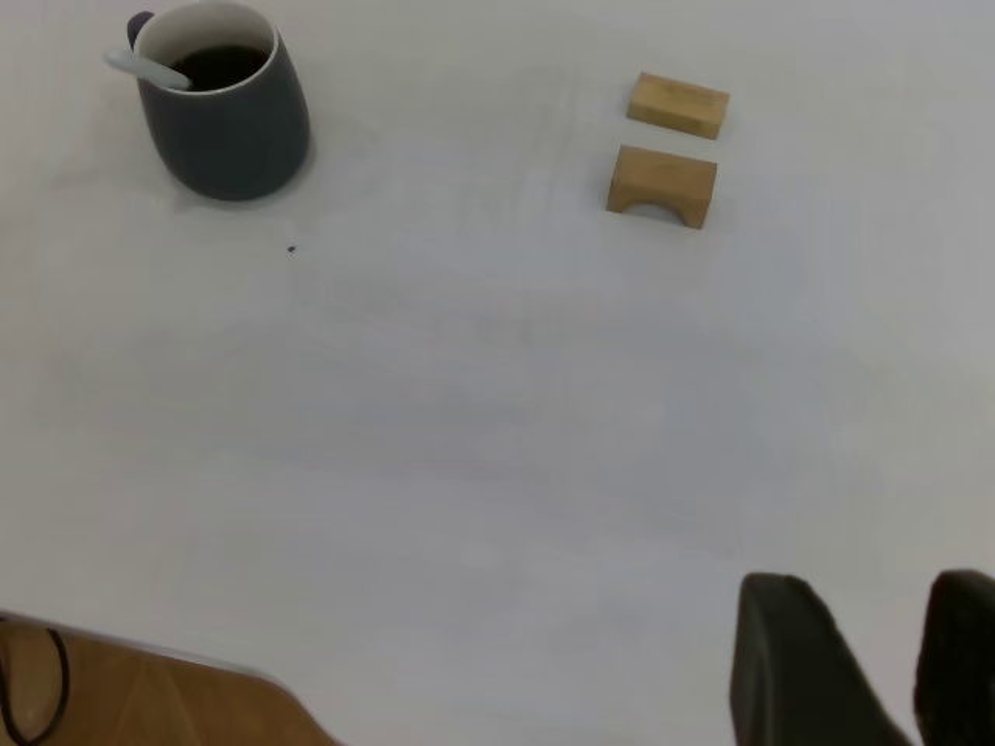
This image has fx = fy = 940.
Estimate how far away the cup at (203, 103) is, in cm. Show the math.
Actual size: about 9.1 cm
Edge pixels: (147, 115), (300, 85)
Size in pixels = sqrt((300 - 147)^2 + (115 - 85)^2) = 156 px
Depth = focal length * actual size / size in pixels = 940 * 9.1 / 156 = 54.8 cm
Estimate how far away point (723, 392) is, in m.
0.525
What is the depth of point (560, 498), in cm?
49.2
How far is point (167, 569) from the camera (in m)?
0.470
